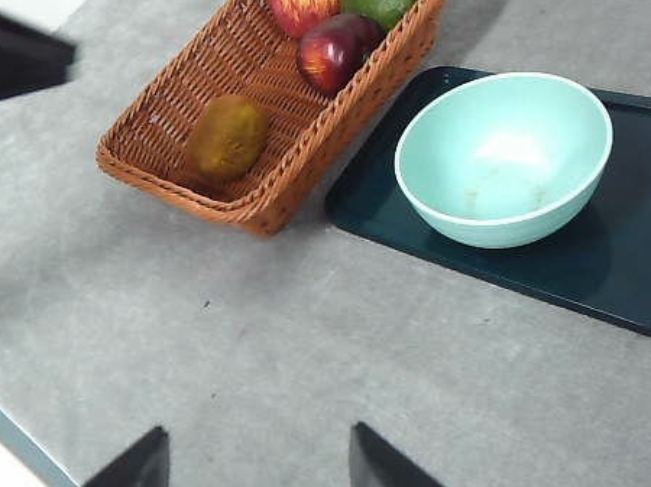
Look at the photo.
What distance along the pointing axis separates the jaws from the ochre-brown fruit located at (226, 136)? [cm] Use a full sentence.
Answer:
Only counting the approach direction, the ochre-brown fruit located at (226, 136) is forward of the fingertip plane by 39.8 cm.
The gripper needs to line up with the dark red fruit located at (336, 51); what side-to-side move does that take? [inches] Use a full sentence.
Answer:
The lateral move that lines the hand up with the dark red fruit located at (336, 51) is 2.4 in to the right.
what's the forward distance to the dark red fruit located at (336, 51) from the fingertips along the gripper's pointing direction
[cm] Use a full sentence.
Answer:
Only counting the approach direction, the dark red fruit located at (336, 51) is forward of the fingertip plane by 41.5 cm.
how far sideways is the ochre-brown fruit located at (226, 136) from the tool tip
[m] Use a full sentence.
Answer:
In the left-right direction, the ochre-brown fruit located at (226, 136) is displaced from the claw by 0.023 m to the left.
